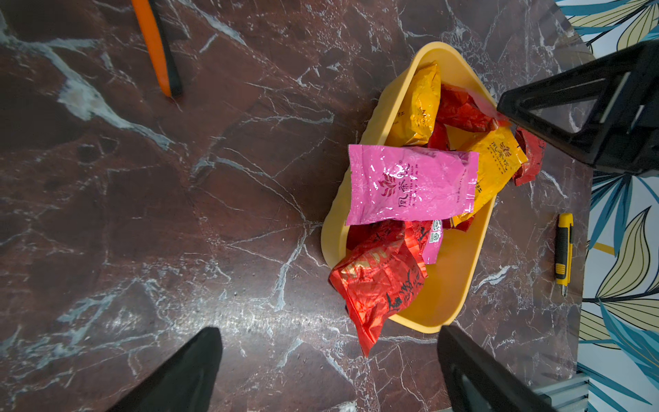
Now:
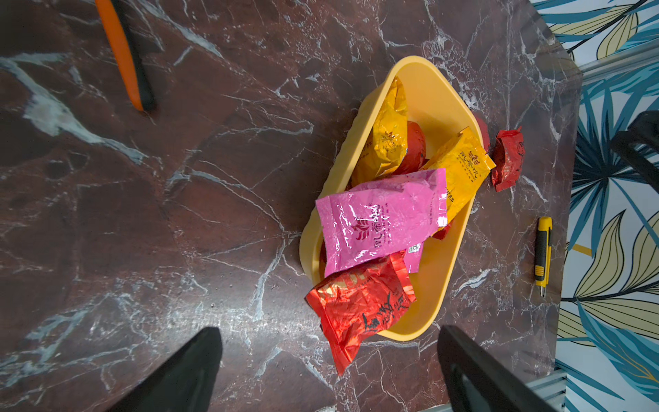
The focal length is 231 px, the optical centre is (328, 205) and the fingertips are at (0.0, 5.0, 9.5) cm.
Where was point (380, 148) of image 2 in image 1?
[415, 120]
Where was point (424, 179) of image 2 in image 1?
[456, 155]
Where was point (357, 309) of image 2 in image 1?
[381, 289]
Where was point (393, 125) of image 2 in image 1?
[428, 104]
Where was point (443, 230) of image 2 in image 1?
[467, 222]
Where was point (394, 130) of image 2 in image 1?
[427, 109]
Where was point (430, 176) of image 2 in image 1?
[462, 155]
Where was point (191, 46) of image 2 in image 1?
[216, 34]
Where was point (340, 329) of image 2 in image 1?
[364, 310]
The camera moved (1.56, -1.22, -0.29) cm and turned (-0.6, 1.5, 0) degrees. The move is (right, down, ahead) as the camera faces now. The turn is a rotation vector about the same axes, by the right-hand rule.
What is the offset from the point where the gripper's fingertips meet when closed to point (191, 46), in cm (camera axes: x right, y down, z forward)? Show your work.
Match in image 1: (216, 34)
Lens distortion: small
Corrected for the turn = (216, 34) rotated by (0.6, -1.5, 0) degrees = (208, 28)
Shift in y = 28 − 46 = -18 px
Pixels from centre = 28 − 205 = -177 px
Depth = (focal length × move down − pixels from centre × move ahead) / shift = (231 × (-1.22) − (-177) × (-0.29)) / (-18) = (-281.82 − 51.33) / (-18) = -333.15 / (-18) = 18.5 cm
Right of the camera ≈ -11.0 cm
Down from the camera ≈ -11.9 cm
From the fingertips = (right, down, depth) − fingertips = (-11.0, -11.9, 18.5) − (0.0, 5.0, 9.5) = (-11.0, -16.9, 9.0) cm
Is that point where the fingertips would close? no
